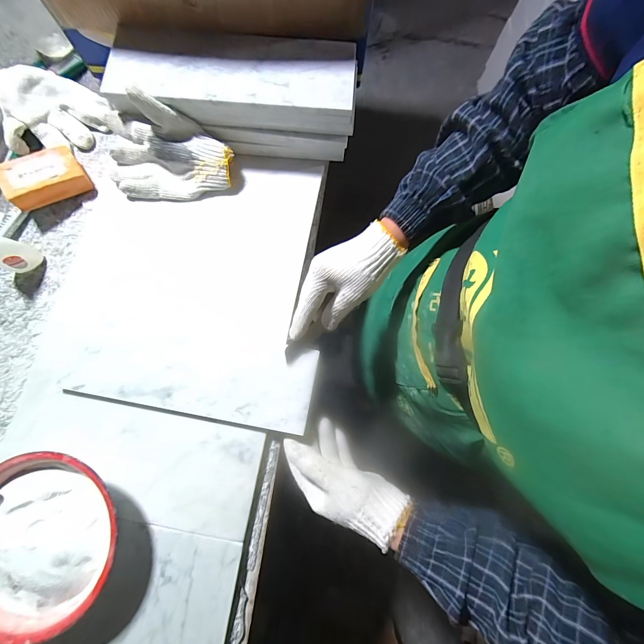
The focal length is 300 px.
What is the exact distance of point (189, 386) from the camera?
367 mm

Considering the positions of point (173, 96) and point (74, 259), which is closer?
point (173, 96)

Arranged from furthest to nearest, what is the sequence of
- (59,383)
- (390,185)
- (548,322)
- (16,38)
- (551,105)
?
(390,185), (16,38), (59,383), (551,105), (548,322)

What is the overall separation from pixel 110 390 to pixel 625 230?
1.542 feet

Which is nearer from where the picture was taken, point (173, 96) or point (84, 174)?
point (173, 96)

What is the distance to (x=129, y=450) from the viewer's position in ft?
1.176

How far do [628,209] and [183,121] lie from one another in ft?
1.489

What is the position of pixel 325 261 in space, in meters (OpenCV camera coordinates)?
(0.004, -0.067, 0.337)

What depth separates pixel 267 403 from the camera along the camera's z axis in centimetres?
36.6

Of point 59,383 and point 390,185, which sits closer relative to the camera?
point 59,383

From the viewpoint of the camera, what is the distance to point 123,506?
1.134ft

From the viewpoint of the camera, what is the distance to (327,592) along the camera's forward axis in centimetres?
102.1

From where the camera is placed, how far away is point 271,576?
1015 mm

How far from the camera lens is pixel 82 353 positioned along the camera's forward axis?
14.61 inches

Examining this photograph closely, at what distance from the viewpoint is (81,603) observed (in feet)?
0.970

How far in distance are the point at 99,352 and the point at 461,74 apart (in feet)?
6.202

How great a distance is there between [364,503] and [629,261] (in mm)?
278

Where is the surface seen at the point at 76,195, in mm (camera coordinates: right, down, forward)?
(-345, -178, 426)

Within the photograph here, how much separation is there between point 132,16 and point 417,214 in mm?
432

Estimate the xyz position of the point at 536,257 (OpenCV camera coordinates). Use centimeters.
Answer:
(12.4, -3.7, 17.4)

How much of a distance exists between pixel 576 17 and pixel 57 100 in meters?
0.613

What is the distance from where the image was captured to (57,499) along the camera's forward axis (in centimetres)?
31.6

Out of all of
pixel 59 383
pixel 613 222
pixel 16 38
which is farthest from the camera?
pixel 16 38
